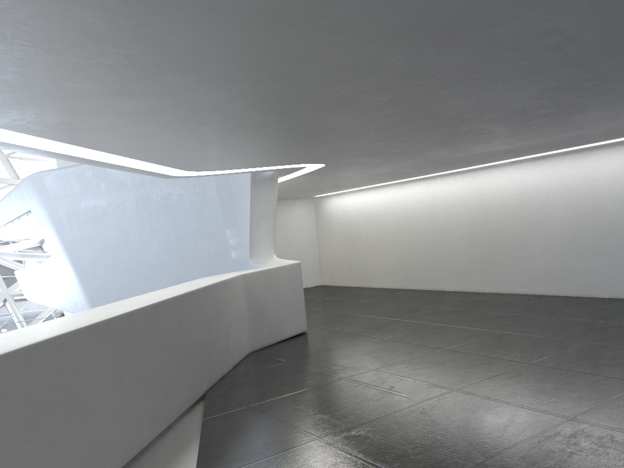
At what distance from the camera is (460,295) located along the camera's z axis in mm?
16776

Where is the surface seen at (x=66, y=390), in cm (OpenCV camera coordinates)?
(-237, 151, 520)

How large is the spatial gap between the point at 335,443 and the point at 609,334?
6522 millimetres

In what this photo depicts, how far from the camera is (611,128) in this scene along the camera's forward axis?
10.6 meters

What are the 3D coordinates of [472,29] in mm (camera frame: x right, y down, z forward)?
(1294, -1647, 4354)

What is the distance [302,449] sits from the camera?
6.06m

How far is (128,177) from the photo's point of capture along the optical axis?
18.9 meters

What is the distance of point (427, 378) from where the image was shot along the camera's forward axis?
8293mm

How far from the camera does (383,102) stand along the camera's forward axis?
21.6ft

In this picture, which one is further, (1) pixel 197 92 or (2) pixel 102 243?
(2) pixel 102 243

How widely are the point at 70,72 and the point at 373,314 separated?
11632 mm

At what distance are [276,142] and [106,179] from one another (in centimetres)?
1311

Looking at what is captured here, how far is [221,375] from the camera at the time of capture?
951 centimetres

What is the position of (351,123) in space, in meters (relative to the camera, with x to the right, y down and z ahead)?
(0.56, -1.57, 7.66)

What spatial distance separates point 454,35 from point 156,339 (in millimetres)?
5216

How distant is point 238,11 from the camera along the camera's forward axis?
3422 millimetres

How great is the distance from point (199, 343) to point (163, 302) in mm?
1437

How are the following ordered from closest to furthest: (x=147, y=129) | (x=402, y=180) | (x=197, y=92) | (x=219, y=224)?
(x=197, y=92)
(x=147, y=129)
(x=219, y=224)
(x=402, y=180)

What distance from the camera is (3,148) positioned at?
6.42 m

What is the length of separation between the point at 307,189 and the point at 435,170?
4.70 m

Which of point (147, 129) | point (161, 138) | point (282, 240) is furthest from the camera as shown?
point (282, 240)

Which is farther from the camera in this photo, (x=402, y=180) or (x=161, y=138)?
(x=402, y=180)

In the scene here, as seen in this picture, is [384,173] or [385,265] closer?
[384,173]
